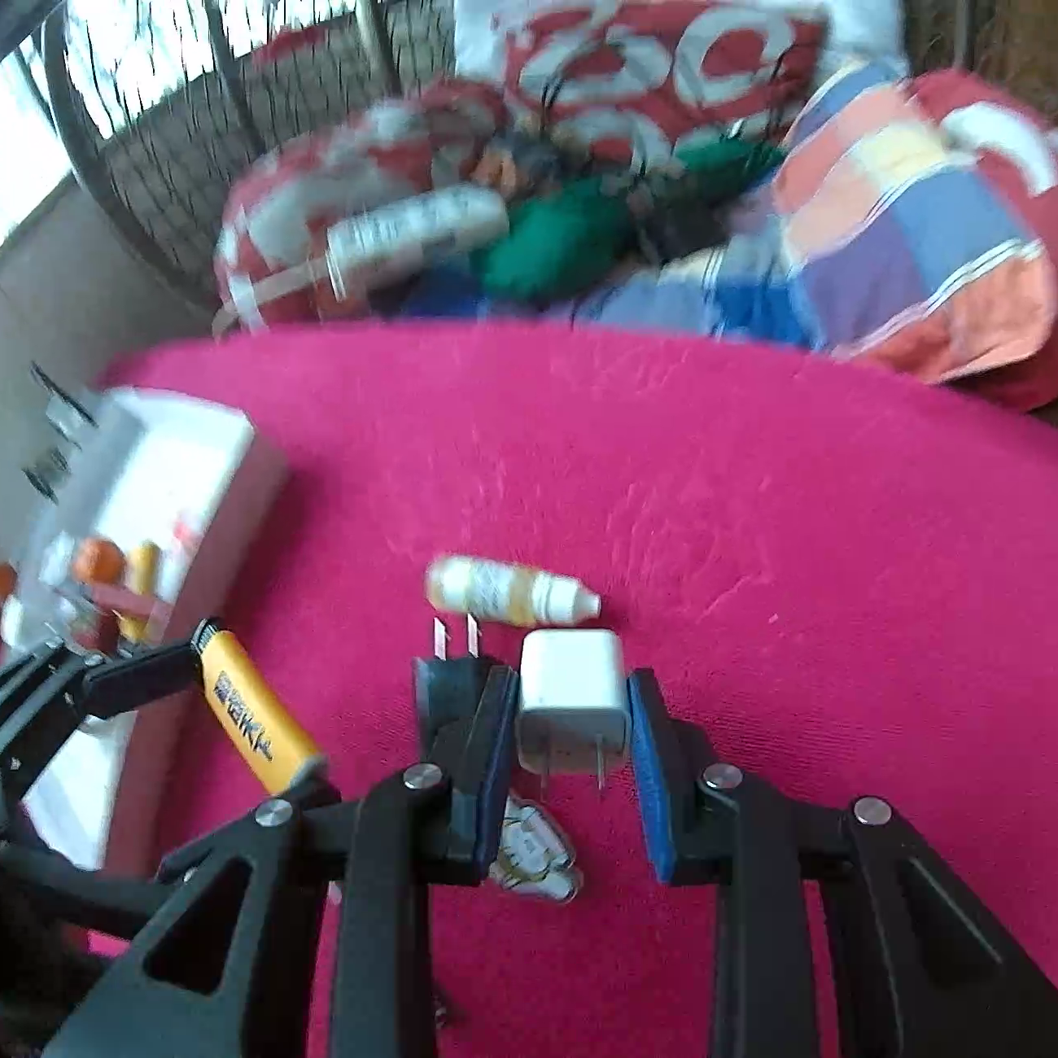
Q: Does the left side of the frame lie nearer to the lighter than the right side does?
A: yes
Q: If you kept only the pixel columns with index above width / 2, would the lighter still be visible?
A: no
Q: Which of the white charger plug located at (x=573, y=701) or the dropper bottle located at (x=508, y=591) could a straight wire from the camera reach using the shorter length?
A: the white charger plug
